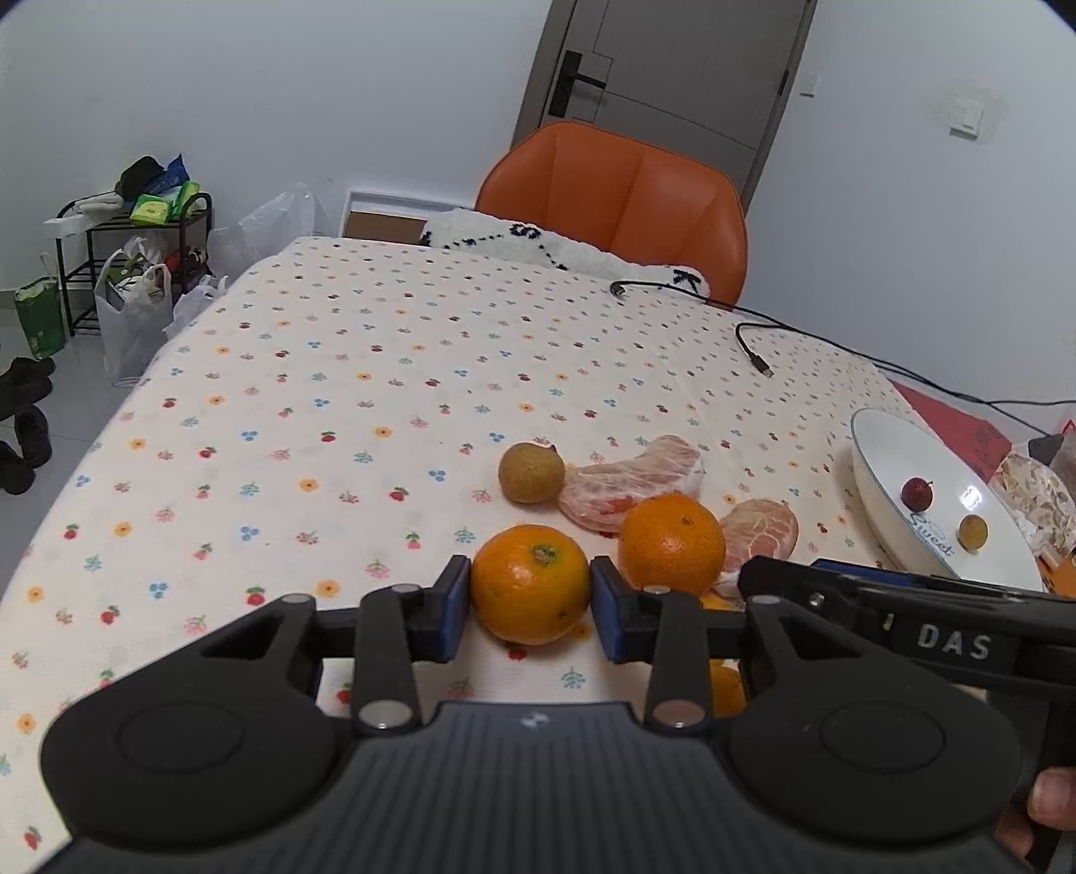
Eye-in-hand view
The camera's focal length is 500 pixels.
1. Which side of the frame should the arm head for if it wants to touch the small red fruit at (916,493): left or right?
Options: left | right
right
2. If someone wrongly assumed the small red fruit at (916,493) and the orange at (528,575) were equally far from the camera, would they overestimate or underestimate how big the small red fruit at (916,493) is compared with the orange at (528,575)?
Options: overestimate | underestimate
underestimate
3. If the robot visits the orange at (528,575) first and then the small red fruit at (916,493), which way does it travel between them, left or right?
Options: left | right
right
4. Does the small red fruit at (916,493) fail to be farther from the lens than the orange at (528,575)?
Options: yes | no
no
